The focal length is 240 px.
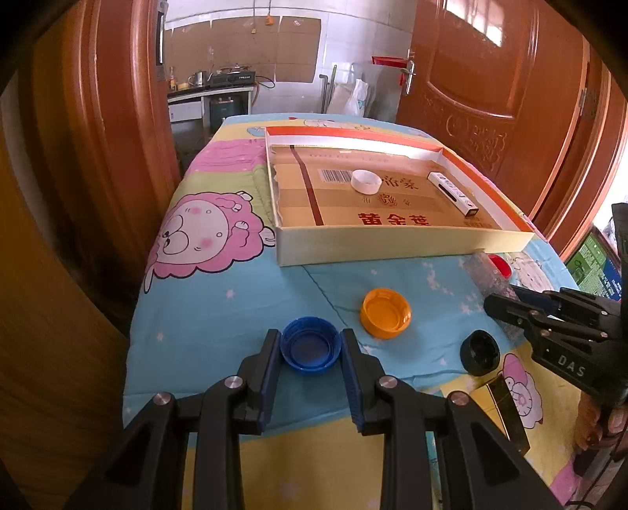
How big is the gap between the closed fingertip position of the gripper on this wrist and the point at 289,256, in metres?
0.054

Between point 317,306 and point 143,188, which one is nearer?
point 317,306

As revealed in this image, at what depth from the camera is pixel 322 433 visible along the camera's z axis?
0.313 feet

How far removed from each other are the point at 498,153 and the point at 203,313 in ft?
2.777

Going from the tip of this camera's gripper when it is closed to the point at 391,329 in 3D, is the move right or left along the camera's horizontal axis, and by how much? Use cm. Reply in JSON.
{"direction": "right", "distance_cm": 4.5}

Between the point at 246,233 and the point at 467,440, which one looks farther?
the point at 246,233

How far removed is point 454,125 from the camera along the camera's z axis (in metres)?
0.649

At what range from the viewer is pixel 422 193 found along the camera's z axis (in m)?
0.251

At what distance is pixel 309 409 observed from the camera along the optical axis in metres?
0.103

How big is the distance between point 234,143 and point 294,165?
13.4cm

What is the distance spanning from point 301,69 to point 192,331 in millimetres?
2229

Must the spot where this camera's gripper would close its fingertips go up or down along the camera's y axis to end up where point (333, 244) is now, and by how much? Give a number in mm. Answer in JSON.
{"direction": "up", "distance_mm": 54}

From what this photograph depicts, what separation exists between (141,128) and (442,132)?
98.1 cm

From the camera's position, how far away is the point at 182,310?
0.129 m

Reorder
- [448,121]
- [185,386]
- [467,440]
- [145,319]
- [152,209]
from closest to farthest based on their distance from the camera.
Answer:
[467,440]
[185,386]
[145,319]
[152,209]
[448,121]

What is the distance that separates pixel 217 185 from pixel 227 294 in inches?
5.44

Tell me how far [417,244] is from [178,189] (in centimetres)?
23.5

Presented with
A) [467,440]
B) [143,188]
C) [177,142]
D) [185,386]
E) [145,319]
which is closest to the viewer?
[467,440]

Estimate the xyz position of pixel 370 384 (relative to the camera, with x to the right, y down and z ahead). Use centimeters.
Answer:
(2.1, 3.9, 7.8)

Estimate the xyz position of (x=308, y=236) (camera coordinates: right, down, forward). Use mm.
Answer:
(-2, -23, 145)

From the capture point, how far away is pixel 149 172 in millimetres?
173

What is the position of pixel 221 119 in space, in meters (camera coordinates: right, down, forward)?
(-0.645, -1.108, 1.375)

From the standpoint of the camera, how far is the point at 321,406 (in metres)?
0.105

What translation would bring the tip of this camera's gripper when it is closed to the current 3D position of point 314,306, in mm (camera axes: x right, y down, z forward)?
(2, -16, 13)

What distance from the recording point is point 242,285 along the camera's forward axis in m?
0.146

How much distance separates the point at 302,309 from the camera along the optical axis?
0.462ft

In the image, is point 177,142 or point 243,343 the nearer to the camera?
point 243,343
